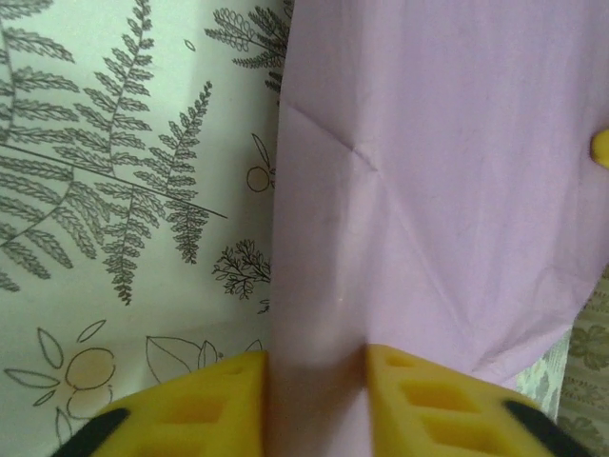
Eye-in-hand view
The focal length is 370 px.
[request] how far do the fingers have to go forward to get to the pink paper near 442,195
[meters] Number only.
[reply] 0.083
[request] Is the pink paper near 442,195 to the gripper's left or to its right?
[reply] right
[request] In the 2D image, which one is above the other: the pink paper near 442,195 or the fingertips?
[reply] the pink paper near 442,195
